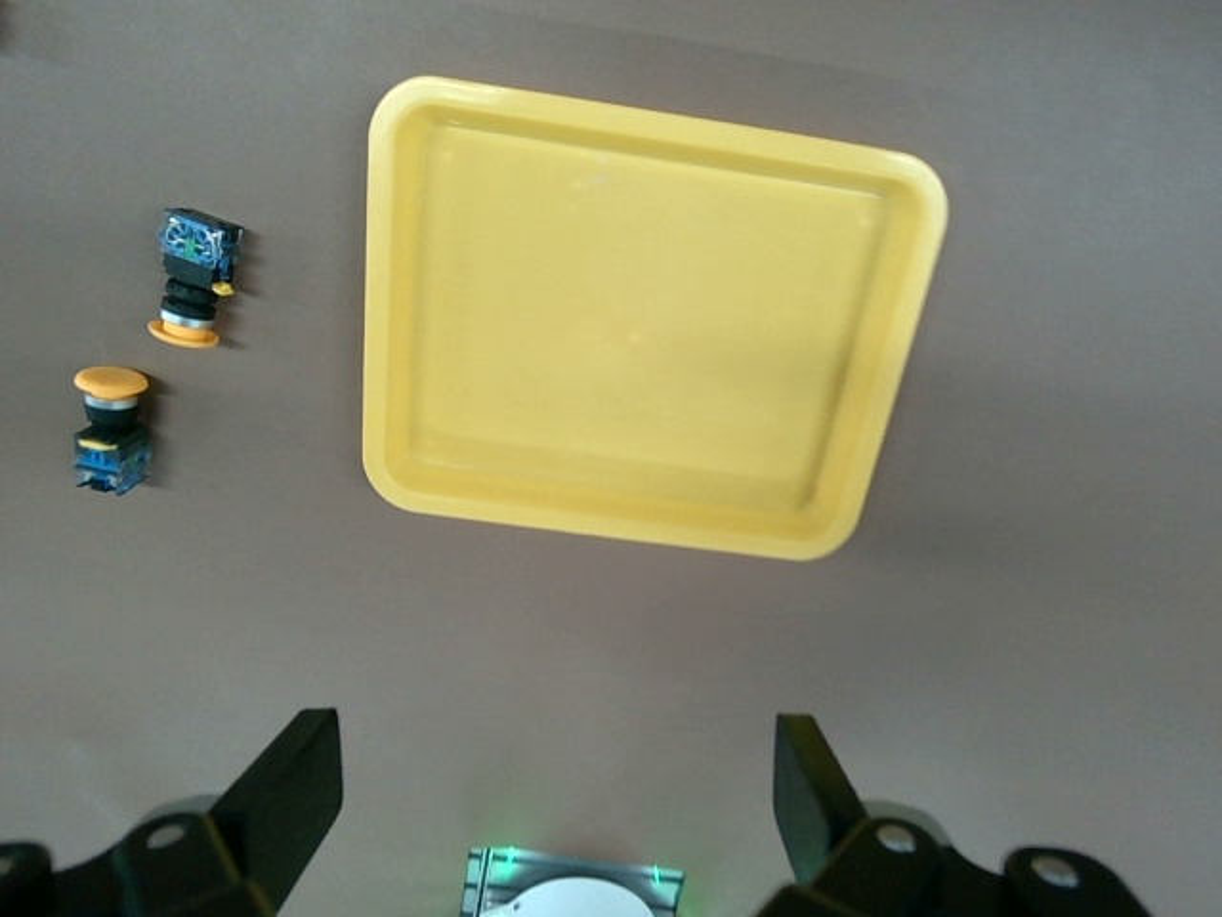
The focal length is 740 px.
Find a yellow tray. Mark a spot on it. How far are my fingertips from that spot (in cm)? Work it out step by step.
Where the fingertips would meet: at (567, 730), depth ≈ 16.4 cm
Yellow tray: at (652, 318), depth ≈ 47.6 cm
Ahead = object depth − fingertip depth = 47.6 − 16.4 = 31.2 cm
Right of the fingertips ≈ 3.4 cm
Down from the fingertips ≈ -15.2 cm
Straight-line distance = √(ahead² + right² + down²) = √(31.2² + 3.4² + (-15.2)²) = 34.9 cm
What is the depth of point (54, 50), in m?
0.42
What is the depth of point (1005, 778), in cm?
62.6
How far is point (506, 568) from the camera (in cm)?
54.7
